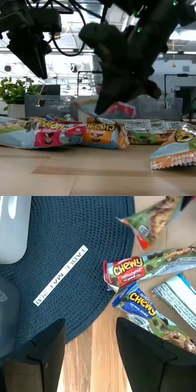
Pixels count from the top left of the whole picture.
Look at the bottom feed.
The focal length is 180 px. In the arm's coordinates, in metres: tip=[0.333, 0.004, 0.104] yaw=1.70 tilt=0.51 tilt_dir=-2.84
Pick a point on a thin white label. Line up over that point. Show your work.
Thin white label: pixel (63, 275)
Going straight down, the gripper lands at: (92, 325)
Gap right in the image ~ -0.037 m
Gap up in the image ~ 0.062 m
Image right, in the arm's axes = (cos(yaw), sin(yaw)) = (cos(1.70), sin(1.70)) = (-0.129, 0.992)
Image up, in the arm's axes = (-sin(yaw), cos(yaw)) = (-0.992, -0.129)
Move = gap right * image right + gap up * image up = -0.037 * (-0.129, 0.992) + 0.062 * (-0.992, -0.129) = (-0.057, -0.045) m
Target = tip + move = (0.333, 0.004) + (-0.057, -0.045) = (0.276, -0.041) m
Length of the move = sqrt((-0.057)**2 + (-0.045)**2) = 0.073 m
Already lined up (within 0.02 m)? 0.073 >= 0.02, so no
